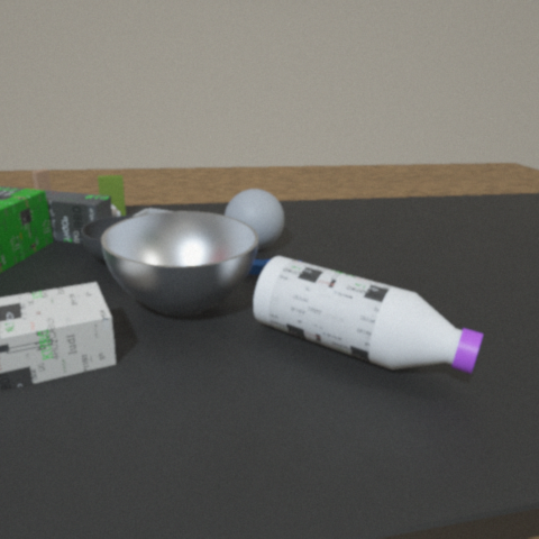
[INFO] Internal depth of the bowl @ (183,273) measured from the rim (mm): 63 mm
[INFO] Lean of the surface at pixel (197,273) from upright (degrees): 4°
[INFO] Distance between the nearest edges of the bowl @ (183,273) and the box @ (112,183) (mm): 205 mm
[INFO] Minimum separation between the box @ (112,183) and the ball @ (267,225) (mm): 177 mm
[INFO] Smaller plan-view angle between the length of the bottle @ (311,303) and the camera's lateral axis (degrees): 29°
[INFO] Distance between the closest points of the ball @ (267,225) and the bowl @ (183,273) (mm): 58 mm
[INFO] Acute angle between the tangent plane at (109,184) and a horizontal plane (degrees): 90°
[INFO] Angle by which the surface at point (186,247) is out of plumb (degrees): 31°
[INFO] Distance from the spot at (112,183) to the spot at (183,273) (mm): 347 mm
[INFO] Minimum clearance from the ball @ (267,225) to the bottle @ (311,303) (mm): 115 mm
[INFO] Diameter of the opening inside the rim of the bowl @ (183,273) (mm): 135 mm
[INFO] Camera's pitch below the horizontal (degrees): 25°
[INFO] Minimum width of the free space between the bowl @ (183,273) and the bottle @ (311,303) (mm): 16 mm
